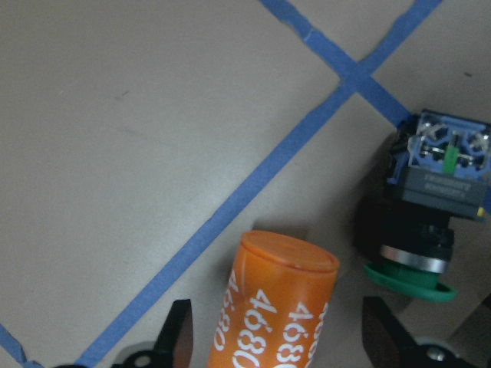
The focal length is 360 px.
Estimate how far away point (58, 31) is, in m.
0.19
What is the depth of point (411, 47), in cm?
17.4
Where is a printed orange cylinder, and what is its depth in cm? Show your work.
Position in the image: (284, 276)
Endpoints: (225, 295), (323, 322)
Size in pixels = sqrt((323 - 225)^2 + (322 - 295)^2) = 102 px
Physical size: about 4.3 cm
Distance from the camera = focal length * physical size / size in pixels = 360 * 4.3 / 102 = 15.2 cm
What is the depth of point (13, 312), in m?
0.20
